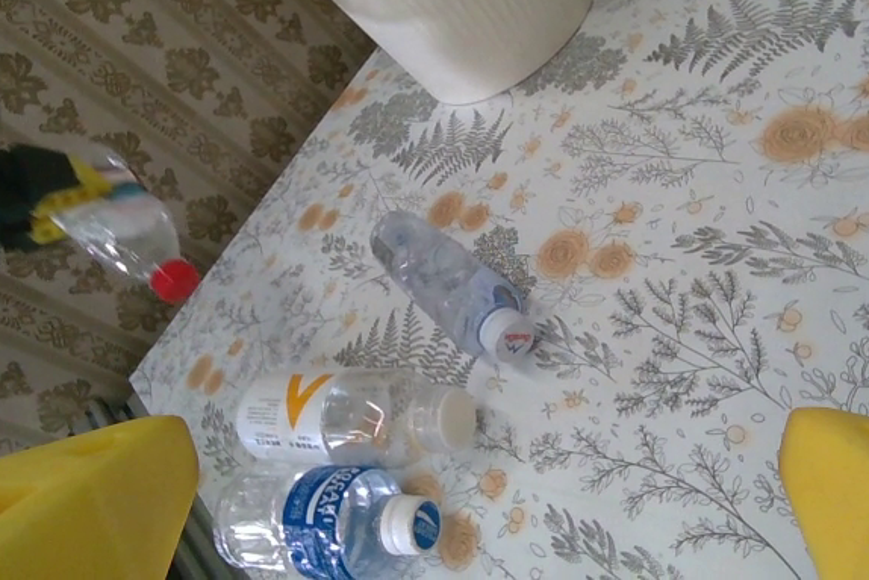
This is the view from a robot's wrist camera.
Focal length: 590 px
what in-plane offset gets the end effector aligned with the blue label @ (311, 515) in the wrist cam view
Measure in mm.
=> 98 mm to the left, then 228 mm down
The bottle @ (479, 308) within 630 mm of the fingers' ends? Reply YES or NO.
=> YES
tcp to the blue label @ (311, 515) along the approach axis, how far
Measure in mm.
=> 165 mm
